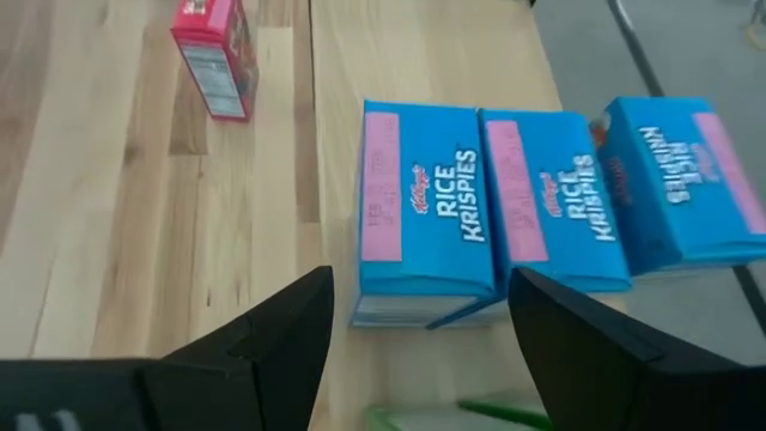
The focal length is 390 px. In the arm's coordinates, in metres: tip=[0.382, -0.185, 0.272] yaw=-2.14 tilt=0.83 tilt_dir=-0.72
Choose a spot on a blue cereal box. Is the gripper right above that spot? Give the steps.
Blue cereal box: pixel (424, 223)
Going straight down, the gripper lands at: (418, 292)
Gap right in the picture ≈ 0.002 m
Gap up in the picture ≈ 0.021 m
Picture right, in the arm's axes = (cos(yaw), sin(yaw)) = (cos(-2.14), sin(-2.14)) = (-0.539, -0.842)
Picture up, in the arm's axes = (-sin(yaw), cos(yaw)) = (0.842, -0.539)
Move = gap right · picture right + gap up · picture up = 0.002 · (-0.539, -0.842) + 0.021 · (0.842, -0.539) = (0.017, -0.013) m
New position = tip + move = (0.382, -0.185) + (0.017, -0.013) = (0.399, -0.198) m
Distance to move = √(0.017² + (-0.013)²) = 0.021 m
Lined up (within 0.02 m)? 0.021 ≥ 0.02, so no
